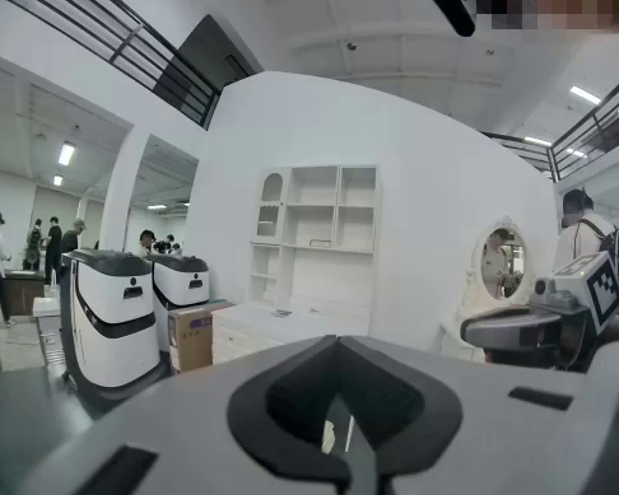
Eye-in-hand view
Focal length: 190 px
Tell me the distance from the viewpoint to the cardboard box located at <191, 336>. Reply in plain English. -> From where the picture was taken, the cardboard box located at <191, 336> is about 1.34 m away.
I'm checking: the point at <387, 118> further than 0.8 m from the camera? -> yes
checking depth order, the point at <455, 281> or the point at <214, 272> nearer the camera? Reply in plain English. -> For the point at <455, 281> versus the point at <214, 272>, closer to the camera is the point at <455, 281>.
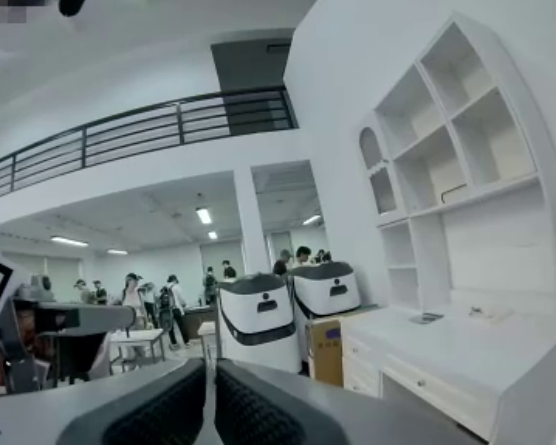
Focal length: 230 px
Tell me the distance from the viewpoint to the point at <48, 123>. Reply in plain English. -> From where the picture was taken, the point at <48, 123> is about 2.40 m away.
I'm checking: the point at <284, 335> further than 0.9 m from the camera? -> yes
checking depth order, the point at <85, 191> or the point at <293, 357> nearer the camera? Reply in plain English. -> For the point at <85, 191> versus the point at <293, 357>, closer to the camera is the point at <293, 357>.
